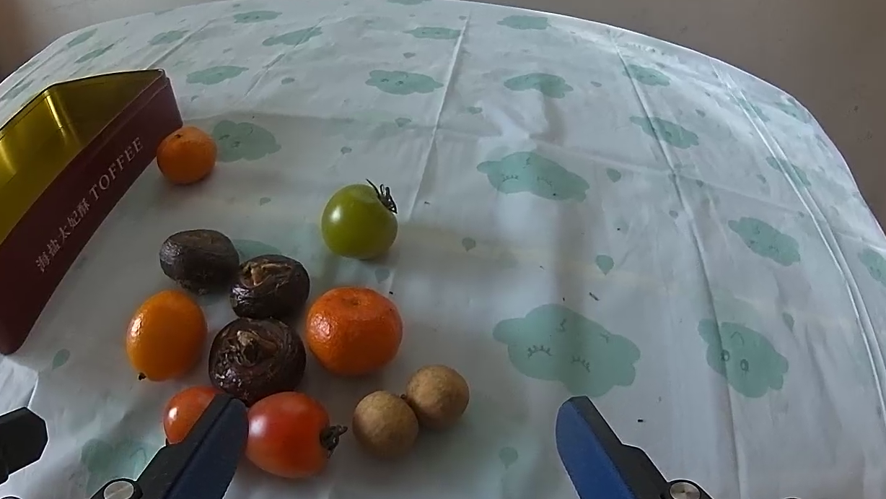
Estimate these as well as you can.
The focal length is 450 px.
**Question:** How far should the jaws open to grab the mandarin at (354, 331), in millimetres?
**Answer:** Best guess: 39 mm.

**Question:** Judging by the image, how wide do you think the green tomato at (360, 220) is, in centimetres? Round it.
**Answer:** Close to 4 cm.

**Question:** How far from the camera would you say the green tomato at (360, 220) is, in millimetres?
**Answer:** It's roughly 206 mm from the lens.

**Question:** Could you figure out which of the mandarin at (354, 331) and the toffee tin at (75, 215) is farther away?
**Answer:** The toffee tin, I'd say.

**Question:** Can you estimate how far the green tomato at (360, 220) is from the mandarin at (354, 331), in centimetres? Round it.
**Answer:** Around 6 cm.

